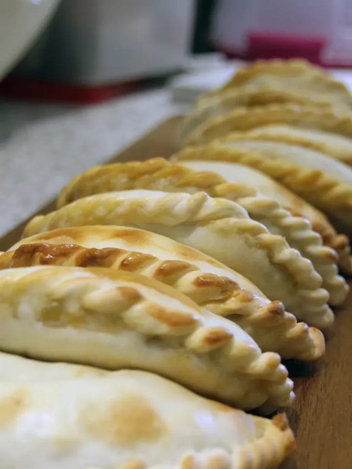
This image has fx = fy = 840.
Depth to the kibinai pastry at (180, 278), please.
33.1 cm

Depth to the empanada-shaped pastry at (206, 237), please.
37.6 cm

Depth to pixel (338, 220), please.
48.7 cm

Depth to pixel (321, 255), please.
40.9 cm

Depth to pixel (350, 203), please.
47.0 cm

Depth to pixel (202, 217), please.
37.4 cm

